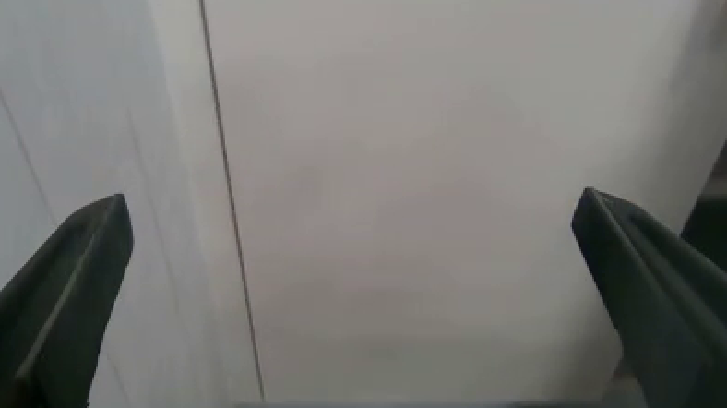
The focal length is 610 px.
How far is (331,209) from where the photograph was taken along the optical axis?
1.676 feet

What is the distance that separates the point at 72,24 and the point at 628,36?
1.163 feet

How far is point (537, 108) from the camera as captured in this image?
46.2cm

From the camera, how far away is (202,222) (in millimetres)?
511

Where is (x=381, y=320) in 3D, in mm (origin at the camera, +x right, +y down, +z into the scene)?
(17, 118, 605)

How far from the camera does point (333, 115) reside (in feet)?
1.49

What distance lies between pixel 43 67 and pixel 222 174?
0.25 metres

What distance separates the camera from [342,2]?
40.2 cm

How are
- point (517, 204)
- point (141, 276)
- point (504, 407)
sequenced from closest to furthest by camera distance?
1. point (141, 276)
2. point (517, 204)
3. point (504, 407)

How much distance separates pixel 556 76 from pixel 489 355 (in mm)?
327

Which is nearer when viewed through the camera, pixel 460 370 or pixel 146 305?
pixel 146 305

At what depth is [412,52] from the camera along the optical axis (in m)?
0.43

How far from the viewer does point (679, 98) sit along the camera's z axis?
463mm

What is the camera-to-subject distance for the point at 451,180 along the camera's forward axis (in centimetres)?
49.9

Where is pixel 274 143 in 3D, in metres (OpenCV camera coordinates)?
(-0.070, -0.047, 0.467)

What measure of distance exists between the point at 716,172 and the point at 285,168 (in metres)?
0.35

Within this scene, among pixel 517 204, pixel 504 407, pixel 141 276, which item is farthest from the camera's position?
pixel 504 407

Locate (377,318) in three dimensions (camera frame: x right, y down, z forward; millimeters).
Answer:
(13, 116, 602)

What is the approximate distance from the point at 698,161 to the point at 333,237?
30.2 centimetres

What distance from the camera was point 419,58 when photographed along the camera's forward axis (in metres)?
0.43

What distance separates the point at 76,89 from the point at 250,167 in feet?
0.72

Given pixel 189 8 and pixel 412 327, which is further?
pixel 412 327
